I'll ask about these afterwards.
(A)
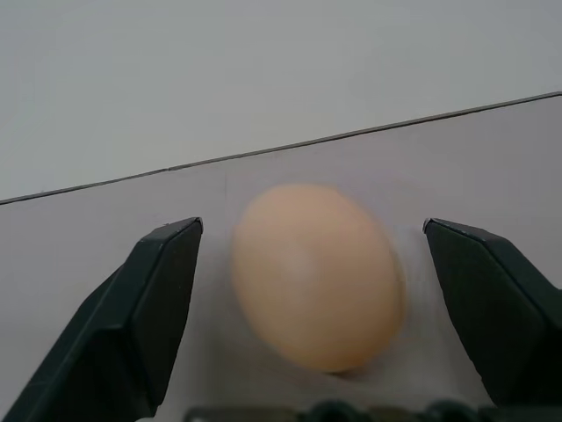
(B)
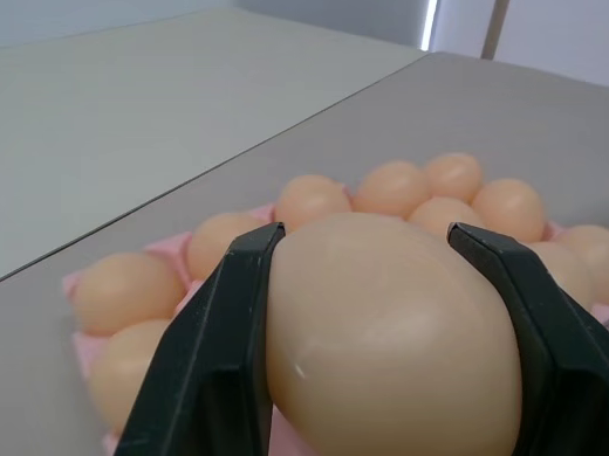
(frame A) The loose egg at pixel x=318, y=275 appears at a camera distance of 3.0 inches.
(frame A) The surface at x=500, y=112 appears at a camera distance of 5.6 inches.
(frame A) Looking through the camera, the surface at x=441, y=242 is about 3.6 inches away.
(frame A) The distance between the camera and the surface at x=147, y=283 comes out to 2.5 inches.
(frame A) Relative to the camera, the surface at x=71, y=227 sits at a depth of 4.8 inches.
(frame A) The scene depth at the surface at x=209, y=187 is 5.0 inches.
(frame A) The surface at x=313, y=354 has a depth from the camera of 3.0 inches.
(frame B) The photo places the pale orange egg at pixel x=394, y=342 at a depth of 2.6 inches.
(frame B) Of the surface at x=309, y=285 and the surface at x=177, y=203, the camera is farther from the surface at x=177, y=203.
